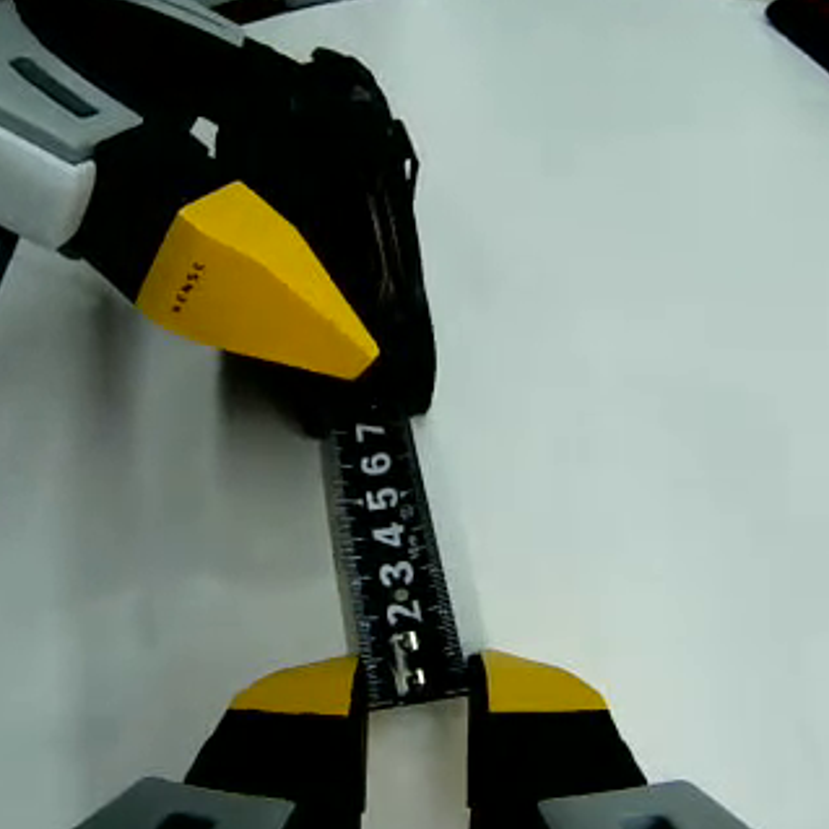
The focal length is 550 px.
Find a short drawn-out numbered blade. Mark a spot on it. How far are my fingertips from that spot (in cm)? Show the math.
Where the fingertips would meet: at (435, 635), depth ≈ 12.5 cm
Short drawn-out numbered blade: at (409, 650), depth ≈ 10.7 cm
Forward = object depth − fingertip depth = 10.7 − 12.5 = -1.8 cm
Right of the fingertips ≈ -0.6 cm
Down from the fingertips ≈ -0.5 cm
Total distance = √(forward² + right² + down²) = √((-1.8)² + (-0.6)² + (-0.5)²) = 2.0 cm
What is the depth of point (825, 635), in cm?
11.4
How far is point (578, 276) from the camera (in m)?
0.19
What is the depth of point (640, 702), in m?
0.11
